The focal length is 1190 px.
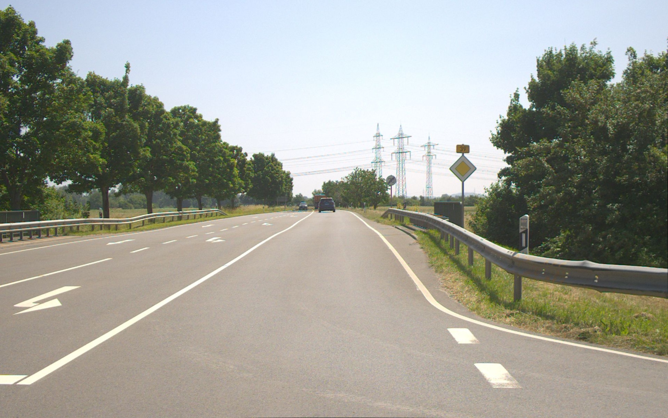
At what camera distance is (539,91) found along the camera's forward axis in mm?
55147

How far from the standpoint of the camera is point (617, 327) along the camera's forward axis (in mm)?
13484

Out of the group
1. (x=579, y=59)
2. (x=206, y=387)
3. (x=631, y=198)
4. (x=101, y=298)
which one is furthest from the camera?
(x=579, y=59)

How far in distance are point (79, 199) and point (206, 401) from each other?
59.4 m

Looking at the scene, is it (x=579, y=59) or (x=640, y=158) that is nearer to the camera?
(x=640, y=158)

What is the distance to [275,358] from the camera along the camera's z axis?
38.0 ft

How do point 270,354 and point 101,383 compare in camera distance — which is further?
point 270,354

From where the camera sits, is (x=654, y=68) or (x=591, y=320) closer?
(x=591, y=320)

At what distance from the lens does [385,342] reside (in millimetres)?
12915

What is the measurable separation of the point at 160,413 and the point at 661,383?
4.44 metres

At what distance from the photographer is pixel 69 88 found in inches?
2000

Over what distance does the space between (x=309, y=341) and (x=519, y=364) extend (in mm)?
2663

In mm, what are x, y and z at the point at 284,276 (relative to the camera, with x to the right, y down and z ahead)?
(-906, 1355, 22573)

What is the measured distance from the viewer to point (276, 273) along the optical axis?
77.8ft

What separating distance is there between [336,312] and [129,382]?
6.37 m

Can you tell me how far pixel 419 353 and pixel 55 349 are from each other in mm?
3695

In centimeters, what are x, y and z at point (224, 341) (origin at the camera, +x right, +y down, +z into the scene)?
(-115, 146, 1284)

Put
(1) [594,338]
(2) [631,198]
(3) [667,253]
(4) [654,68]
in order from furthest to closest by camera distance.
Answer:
(4) [654,68] > (2) [631,198] > (3) [667,253] > (1) [594,338]

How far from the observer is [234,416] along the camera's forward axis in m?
8.41

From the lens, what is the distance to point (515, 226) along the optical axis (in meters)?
56.3

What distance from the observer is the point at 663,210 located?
36.3 meters

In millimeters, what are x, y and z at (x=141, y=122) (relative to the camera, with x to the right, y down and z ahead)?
(-10659, -4575, 66896)

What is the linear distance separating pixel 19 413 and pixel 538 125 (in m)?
48.3
